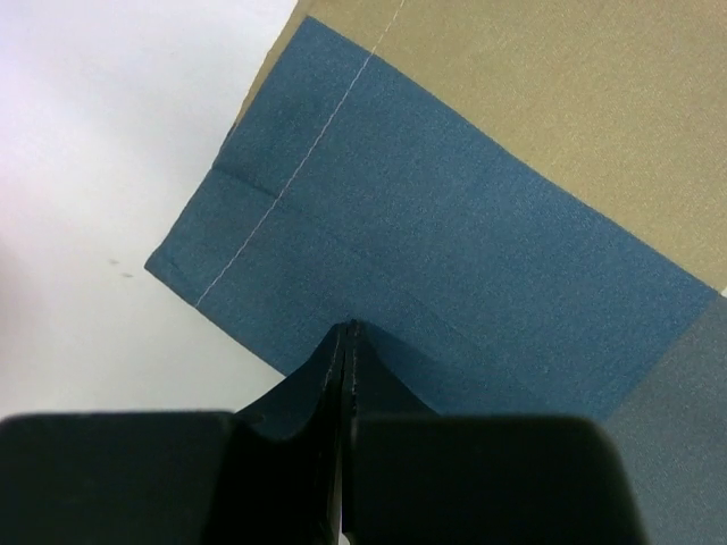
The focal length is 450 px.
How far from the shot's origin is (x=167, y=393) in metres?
0.16

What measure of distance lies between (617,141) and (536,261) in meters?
0.04

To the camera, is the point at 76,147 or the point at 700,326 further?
the point at 76,147

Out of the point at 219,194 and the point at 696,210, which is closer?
the point at 696,210

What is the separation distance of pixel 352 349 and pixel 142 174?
0.330ft

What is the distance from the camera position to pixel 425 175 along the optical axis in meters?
0.13

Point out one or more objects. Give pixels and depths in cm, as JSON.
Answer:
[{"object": "cloth", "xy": [454, 227], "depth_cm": 13.4}]

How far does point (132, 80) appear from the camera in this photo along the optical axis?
0.15m

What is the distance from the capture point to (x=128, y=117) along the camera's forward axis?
0.15 metres

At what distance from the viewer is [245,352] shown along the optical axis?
0.16m

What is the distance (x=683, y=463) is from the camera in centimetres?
12.6

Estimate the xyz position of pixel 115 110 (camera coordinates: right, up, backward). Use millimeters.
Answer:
(-88, 58, -156)

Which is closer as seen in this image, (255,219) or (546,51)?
(546,51)

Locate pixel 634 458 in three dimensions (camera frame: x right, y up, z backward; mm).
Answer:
(78, -53, -129)

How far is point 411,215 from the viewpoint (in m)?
0.14

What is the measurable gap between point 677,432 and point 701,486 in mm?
16

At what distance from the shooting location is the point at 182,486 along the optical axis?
0.03m

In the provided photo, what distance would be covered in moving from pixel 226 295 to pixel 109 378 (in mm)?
63
